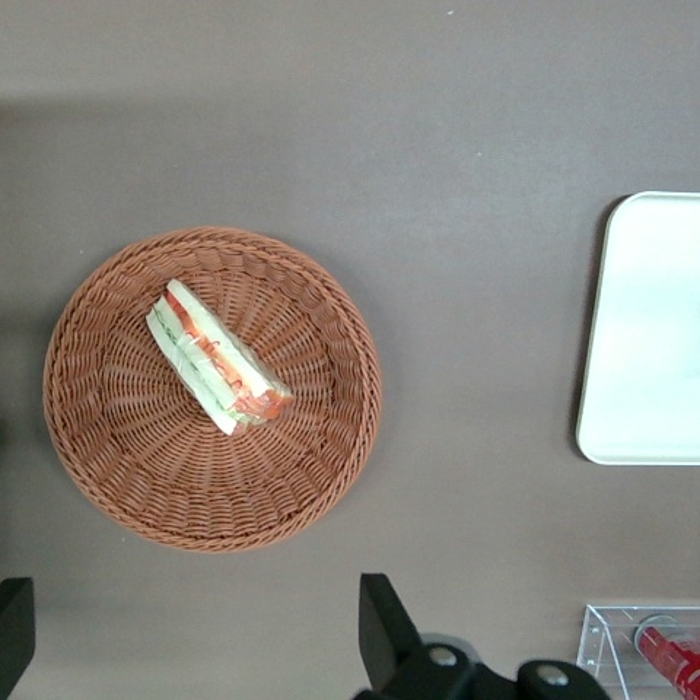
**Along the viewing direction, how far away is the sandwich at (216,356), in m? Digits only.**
0.433

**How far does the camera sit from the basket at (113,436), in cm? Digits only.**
53.7

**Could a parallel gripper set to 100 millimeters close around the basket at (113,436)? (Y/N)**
N.

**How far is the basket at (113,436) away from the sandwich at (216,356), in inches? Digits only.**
6.7

